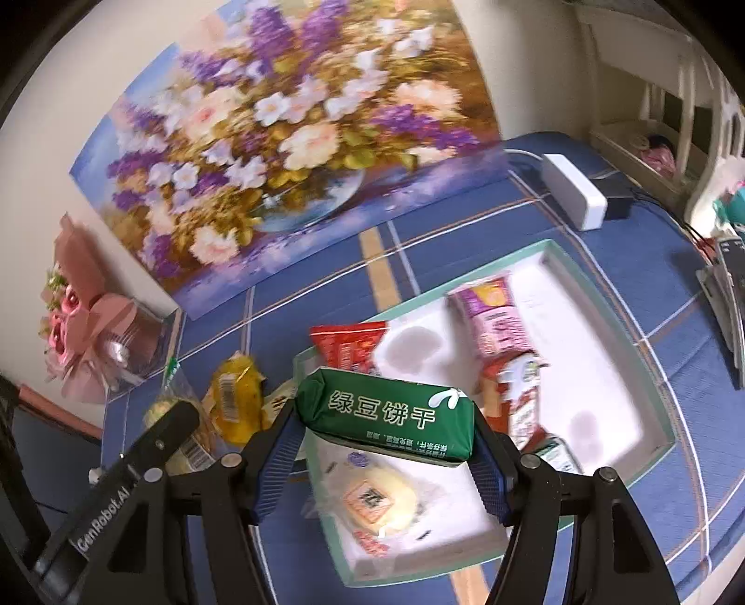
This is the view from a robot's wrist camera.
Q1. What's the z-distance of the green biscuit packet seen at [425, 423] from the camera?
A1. About 9 cm.

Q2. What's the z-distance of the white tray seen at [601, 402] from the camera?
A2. About 18 cm.

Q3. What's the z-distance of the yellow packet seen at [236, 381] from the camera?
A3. About 26 cm.

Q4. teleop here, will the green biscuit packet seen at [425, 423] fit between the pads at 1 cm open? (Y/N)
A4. N.

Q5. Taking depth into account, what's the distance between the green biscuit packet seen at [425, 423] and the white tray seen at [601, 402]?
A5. About 20 cm.

